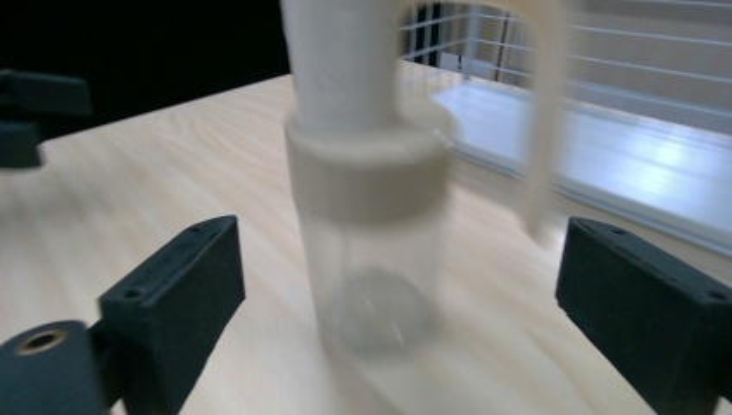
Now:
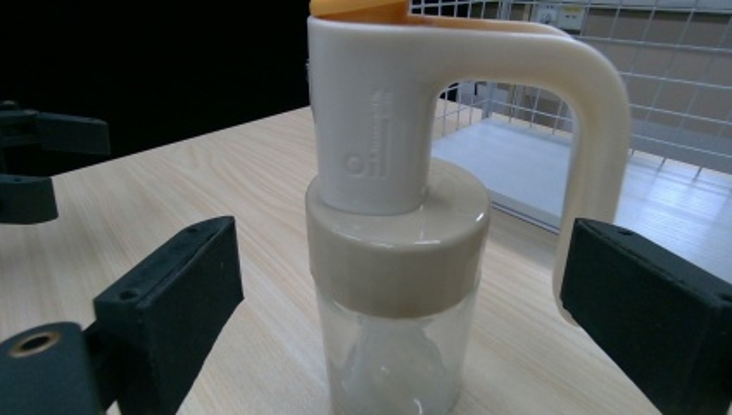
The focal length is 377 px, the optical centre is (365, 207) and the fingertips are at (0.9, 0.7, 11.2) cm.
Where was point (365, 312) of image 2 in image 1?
[343, 223]
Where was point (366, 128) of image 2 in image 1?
[334, 46]
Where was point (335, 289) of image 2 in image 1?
[316, 205]
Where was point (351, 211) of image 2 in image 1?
[325, 131]
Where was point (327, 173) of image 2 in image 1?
[303, 96]
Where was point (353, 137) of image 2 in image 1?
[322, 56]
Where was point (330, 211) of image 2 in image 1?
[307, 133]
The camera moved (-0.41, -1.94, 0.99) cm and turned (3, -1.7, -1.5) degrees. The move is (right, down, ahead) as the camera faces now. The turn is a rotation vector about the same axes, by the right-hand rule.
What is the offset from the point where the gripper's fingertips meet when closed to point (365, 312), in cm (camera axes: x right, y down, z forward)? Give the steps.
Match in image 1: (343, 223)
Lens distortion: small
Corrected for the turn = (343, 223) rotated by (-3, 1.7, 1.5) degrees = (353, 242)
Parallax in y = 242 − 312 = -70 px
Pixels from centre = 242 − 207 = 35 px
Depth = (focal length × move down − pixels from centre × move ahead) ÷ parallax = (377 × (-1.94) − 35 × 0.99) ÷ (-70) = (-731.38 − 34.65) ÷ (-70) = -766.03 ÷ (-70) = 10.9 cm
Right of the camera = (x − centre x) × depth ÷ focal length = (365 − 365) × 10.9 ÷ 377 = 0.0 cm
Down from the camera = (y − centre y) × depth ÷ focal length = (312 − 207) × 10.9 ÷ 377 = 3.0 cm
From the fingertips = (right, down, depth) − fingertips = (0.0, 3.0, 10.9) − (0.9, 0.7, 11.2) = (-0.9, 2.3, -0.3) cm
Between the fingers? no
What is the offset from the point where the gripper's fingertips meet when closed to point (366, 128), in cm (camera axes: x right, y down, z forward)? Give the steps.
Match in image 1: (334, 46)
Lens distortion: small
Corrected for the turn = (334, 46) rotated by (-3, 1.7, 1.5) degrees = (350, 69)
Parallax in y = 69 − 128 = -59 px
Pixels from centre = 69 − 207 = -138 px
Depth = (focal length × move down − pixels from centre × move ahead) ÷ parallax = (377 × (-1.94) − (-138) × 0.99) ÷ (-59) = (-731.38 − (-136.62)) ÷ (-59) = -594.76 ÷ (-59) = 10.1 cm
Right of the camera = (x − centre x) × depth ÷ focal length = (366 − 365) × 10.1 ÷ 377 = 0.0 cm
Down from the camera = (y − centre y) × depth ÷ focal length = (128 − 207) × 10.1 ÷ 377 = -2.1 cm
From the fingertips = (right, down, depth) − fingertips = (0.0, -2.1, 10.1) − (0.9, 0.7, 11.2) = (-0.9, -2.8, -1.1) cm
Between the fingers? no
